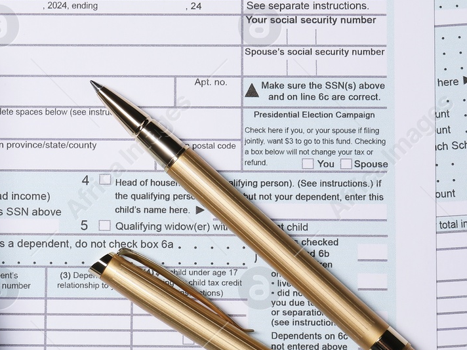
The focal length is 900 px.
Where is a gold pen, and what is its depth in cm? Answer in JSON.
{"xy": [279, 250], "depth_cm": 24.7}
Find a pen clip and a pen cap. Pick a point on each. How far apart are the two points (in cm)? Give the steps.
Pen clip: pixel (179, 284), depth ≈ 25.3 cm
Pen cap: pixel (185, 313), depth ≈ 24.6 cm
Gap in the image plane ≈ 0.7 cm
Depth gap = 25.3 − 24.6 = 0.7 cm
Distance = √(gap in the image plane² + depth gap²) = √(0.7² + 0.7²) = 1.0 cm
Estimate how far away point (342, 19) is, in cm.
26.4
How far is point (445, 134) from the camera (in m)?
0.261
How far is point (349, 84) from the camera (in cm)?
26.2
